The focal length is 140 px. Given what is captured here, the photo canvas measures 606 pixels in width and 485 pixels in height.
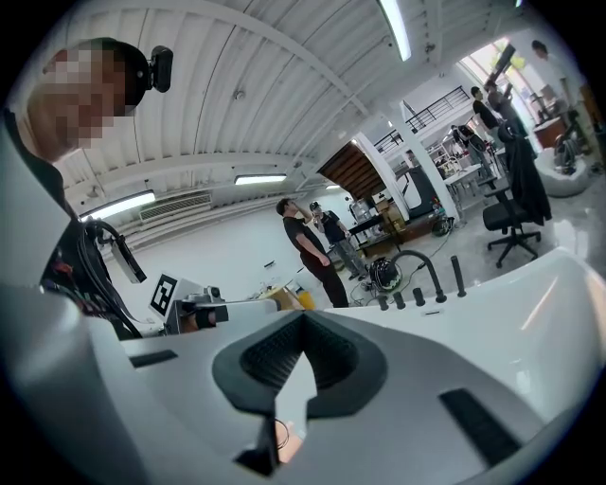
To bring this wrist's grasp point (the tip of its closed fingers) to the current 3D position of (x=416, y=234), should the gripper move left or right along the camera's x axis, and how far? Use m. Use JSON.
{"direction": "right", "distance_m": 2.454}

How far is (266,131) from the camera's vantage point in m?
2.06

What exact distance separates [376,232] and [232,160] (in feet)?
10.98

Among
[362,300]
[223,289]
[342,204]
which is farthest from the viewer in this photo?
[342,204]

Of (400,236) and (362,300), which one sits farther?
(400,236)

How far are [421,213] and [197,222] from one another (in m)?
5.04

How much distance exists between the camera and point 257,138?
2.13 m

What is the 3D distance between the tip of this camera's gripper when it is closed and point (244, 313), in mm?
100

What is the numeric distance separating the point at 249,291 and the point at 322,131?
3.92 m

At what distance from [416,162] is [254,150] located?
3.65 metres

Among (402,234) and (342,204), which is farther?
(342,204)

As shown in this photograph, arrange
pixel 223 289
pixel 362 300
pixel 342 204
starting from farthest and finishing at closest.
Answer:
pixel 342 204 → pixel 223 289 → pixel 362 300

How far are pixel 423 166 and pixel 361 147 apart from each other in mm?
1571

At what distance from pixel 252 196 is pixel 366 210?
10.742 ft

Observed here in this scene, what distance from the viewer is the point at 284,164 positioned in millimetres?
2888

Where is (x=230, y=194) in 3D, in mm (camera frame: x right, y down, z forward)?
(-1655, -1107, 3006)

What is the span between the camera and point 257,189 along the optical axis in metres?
3.39

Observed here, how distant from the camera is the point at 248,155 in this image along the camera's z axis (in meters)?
2.30

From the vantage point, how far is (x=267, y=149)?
2476 mm

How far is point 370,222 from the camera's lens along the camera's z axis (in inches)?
108.49

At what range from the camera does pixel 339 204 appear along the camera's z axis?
4753mm

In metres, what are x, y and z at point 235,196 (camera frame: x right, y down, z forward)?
(-1.609, -1.107, 3.163)

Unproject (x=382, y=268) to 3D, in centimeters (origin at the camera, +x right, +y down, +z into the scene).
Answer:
(99.8, 32.5, 163.7)

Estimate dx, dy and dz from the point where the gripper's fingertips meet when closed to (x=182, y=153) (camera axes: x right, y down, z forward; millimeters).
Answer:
(-1808, -1396, 1465)

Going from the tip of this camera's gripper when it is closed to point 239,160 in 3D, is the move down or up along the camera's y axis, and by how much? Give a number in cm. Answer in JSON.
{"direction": "up", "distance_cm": 146.7}

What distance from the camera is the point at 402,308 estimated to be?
1.937 feet
